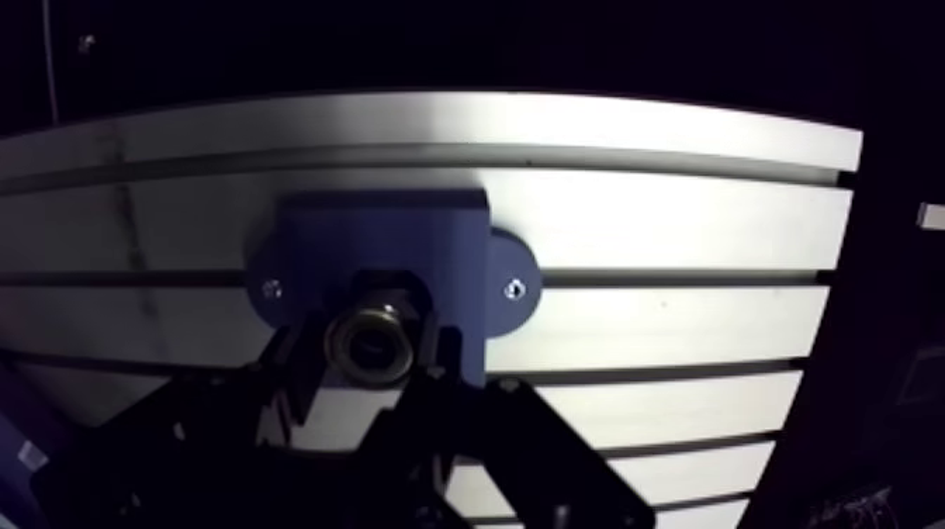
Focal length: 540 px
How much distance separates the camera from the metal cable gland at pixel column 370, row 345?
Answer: 178 mm.
